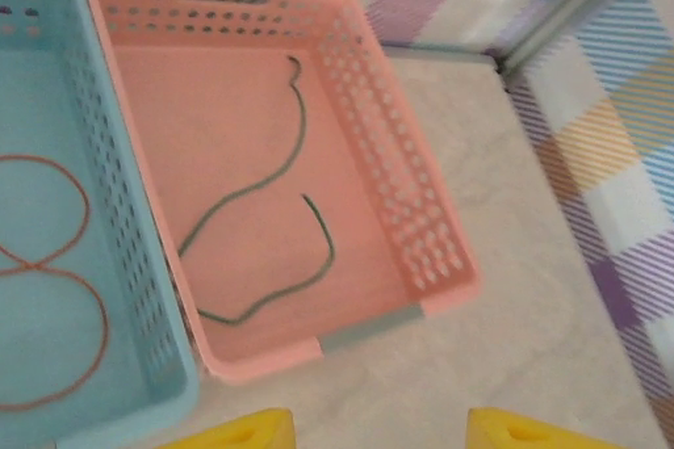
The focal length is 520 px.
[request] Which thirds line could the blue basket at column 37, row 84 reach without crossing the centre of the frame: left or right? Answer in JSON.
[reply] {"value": "left"}
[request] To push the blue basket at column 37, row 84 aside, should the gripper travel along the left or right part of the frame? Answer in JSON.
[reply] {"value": "left"}
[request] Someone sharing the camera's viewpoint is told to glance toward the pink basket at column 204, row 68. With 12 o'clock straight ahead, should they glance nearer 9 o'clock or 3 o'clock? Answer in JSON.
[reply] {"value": "9 o'clock"}
